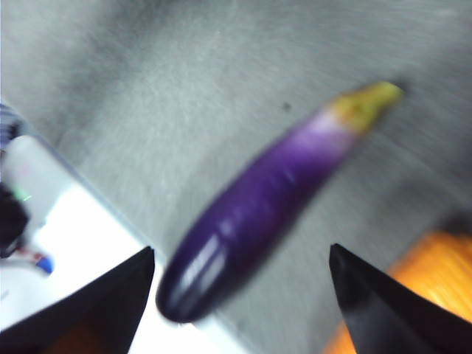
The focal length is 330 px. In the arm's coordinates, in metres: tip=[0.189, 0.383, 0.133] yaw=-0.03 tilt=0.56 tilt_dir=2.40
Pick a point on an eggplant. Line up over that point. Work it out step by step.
Eggplant: at (265, 203)
Where the gripper would land: (310, 220)
Offset right in the image ≈ -0.022 m
Offset up in the image ≈ 0.012 m
Image right, in the arm's axes = (cos(yaw), sin(yaw)) = (cos(-0.03), sin(-0.03)) = (1.000, -0.030)
Image up, in the arm's axes = (-sin(yaw), cos(yaw)) = (0.030, 1.000)
Move = offset right × image right + offset up × image up = -0.022 × (1.000, -0.030) + 0.012 × (0.030, 1.000) = (-0.022, 0.013) m
Target = tip + move = (0.189, 0.383) + (-0.022, 0.013) = (0.167, 0.396) m
Length of the move = √((-0.022)² + 0.013²) = 0.026 m
Already lined up (within 0.02 m)? 0.026 ≥ 0.02, so no
